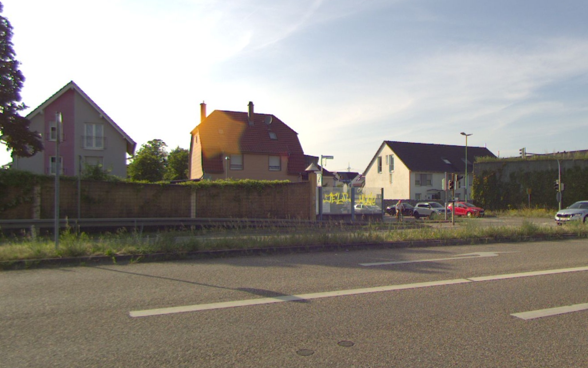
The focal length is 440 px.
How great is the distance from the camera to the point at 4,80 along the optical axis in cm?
2331

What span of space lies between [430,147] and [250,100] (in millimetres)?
31509

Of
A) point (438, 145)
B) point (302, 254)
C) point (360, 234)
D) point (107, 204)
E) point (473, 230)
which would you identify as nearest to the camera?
point (302, 254)

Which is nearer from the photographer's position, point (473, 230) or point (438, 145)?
point (473, 230)

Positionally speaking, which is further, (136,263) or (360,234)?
(360,234)

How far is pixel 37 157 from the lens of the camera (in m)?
37.9

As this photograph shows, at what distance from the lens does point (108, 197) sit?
1991 cm

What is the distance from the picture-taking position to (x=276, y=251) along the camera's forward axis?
31.9 ft

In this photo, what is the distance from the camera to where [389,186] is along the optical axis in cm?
6350

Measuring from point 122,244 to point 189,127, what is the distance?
40.5m

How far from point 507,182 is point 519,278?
49.7 metres

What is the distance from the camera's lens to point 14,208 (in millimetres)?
18726

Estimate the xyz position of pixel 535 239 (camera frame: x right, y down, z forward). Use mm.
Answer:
(7239, 1597, 12353)

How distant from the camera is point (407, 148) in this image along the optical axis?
209 feet

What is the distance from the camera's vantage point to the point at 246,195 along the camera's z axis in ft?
72.3

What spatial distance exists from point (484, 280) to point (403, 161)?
54.8 metres

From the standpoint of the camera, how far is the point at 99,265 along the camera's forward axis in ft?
26.2

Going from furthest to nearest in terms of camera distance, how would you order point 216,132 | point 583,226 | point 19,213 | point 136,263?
1. point 216,132
2. point 19,213
3. point 583,226
4. point 136,263

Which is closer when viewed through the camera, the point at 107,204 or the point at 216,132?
the point at 107,204

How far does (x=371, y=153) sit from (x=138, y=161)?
40461 millimetres

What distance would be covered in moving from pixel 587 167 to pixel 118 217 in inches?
1996

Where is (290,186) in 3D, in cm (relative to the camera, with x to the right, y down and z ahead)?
(-15, 9, 2286)

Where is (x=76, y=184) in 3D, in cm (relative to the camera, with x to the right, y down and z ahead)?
(-832, 1, 1804)
